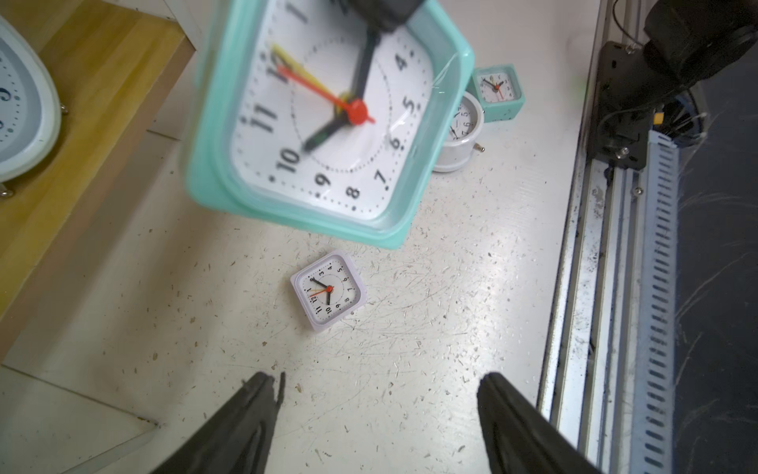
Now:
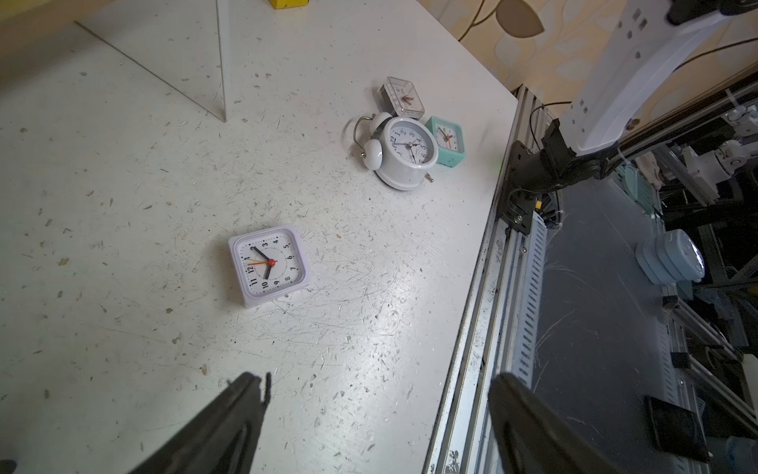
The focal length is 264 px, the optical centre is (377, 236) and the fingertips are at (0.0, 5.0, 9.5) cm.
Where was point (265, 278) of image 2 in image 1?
[327, 304]
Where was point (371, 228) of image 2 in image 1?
[423, 224]
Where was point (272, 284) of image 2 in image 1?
[334, 308]
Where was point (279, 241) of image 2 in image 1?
[333, 266]
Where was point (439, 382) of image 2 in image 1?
[532, 377]
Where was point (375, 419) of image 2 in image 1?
[462, 421]
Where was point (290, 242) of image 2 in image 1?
[343, 265]
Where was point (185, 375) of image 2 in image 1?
[286, 394]
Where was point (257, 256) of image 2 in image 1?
[317, 286]
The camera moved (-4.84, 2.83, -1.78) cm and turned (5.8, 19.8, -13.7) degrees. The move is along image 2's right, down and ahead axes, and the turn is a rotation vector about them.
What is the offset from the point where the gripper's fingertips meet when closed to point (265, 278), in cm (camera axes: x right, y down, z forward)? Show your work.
Match in image 1: (327, 304)
Lens distortion: small
Without the rotation = (327, 304) rotated by (-5.8, -19.8, 13.7) degrees = (196, 318)
Shift in x = 196 - 265 = -69 px
Pixels from centre = 196 - 377 = -181 px
Depth = (focal length · move right - pixels from centre · move ahead) / shift = (264 · (-4.84) - (-181) · (-1.78)) / (-69) = (-1277.76 - 322.18) / (-69) = -1599.94 / (-69) = 23.2 cm
Right of the camera ≈ -9.9 cm
Down from the camera ≈ 3.4 cm
From the fingertips = (right, down, depth) - fingertips = (-9.9, 3.4, 23.2) - (0.0, 5.0, 9.5) = (-9.9, -1.6, 13.7) cm
Would the fingertips close on that exact spot? no
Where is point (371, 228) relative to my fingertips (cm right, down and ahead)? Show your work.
Match in image 1: (423, 224)
Lens distortion: small
Without the rotation = (423, 224) rotated by (-5.8, -19.8, 13.7) degrees = (330, 251)
Shift in x = 330 - 371 = -41 px
Pixels from centre = 330 - 377 = -47 px
Depth = (focal length · move right - pixels from centre · move ahead) / shift = (264 · (-4.84) - (-47) · (-1.78)) / (-41) = (-1277.76 - 83.66) / (-41) = -1361.42 / (-41) = 33.2 cm
Right of the camera = (x - centre x) · depth / focal length = (371 - 377) · 33.2 / 264 = -0.8 cm
Down from the camera = (y - centre y) · depth / focal length = (228 - 236) · 33.2 / 264 = -1.0 cm
From the fingertips = (right, down, depth) - fingertips = (-0.8, -1.0, 33.2) - (0.0, 5.0, 9.5) = (-0.8, -6.0, 23.7) cm
Would the fingertips close on that exact spot? no
